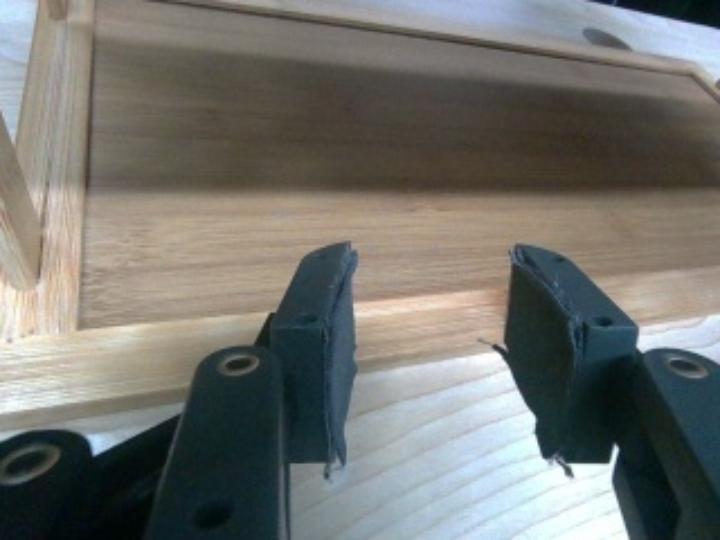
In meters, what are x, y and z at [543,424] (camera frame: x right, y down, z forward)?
(0.033, 0.028, 0.086)

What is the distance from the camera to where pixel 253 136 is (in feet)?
0.652

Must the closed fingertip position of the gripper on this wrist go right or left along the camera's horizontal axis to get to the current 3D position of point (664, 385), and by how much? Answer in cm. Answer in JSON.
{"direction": "right", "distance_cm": 2.4}

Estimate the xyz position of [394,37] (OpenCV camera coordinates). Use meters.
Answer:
(0.021, -0.137, 0.285)

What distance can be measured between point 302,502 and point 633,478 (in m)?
0.082

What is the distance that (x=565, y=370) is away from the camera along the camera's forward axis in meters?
0.077

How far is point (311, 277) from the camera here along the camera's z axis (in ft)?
0.297

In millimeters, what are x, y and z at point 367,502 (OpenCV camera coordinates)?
(2, 61, 126)

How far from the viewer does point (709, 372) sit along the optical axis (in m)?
0.066

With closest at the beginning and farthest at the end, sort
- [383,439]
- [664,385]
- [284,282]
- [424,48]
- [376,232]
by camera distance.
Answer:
[664,385] < [383,439] < [284,282] < [376,232] < [424,48]

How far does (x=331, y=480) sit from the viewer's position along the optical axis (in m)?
0.128

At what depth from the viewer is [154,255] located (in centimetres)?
15.3

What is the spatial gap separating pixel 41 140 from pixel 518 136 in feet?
0.689

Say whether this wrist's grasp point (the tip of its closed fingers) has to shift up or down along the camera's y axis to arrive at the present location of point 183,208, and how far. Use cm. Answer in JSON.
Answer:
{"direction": "up", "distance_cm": 2.7}

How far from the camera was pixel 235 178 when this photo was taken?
0.181 m

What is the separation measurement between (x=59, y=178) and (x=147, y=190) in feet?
0.082

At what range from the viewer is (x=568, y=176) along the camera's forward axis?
0.241m

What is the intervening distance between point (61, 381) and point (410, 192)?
0.451 feet

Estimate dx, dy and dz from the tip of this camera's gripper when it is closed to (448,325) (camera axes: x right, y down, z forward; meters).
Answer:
(0.012, 0.011, 0.046)

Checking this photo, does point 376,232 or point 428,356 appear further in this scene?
point 376,232

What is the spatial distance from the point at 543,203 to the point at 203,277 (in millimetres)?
154

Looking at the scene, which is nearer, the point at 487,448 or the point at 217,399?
the point at 217,399

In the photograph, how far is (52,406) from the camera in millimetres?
115

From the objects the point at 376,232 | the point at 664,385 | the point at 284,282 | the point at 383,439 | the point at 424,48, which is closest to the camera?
the point at 664,385

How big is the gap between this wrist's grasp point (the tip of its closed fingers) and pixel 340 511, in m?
0.060

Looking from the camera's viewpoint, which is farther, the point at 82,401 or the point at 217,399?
the point at 82,401

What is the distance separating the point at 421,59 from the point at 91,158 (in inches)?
7.32
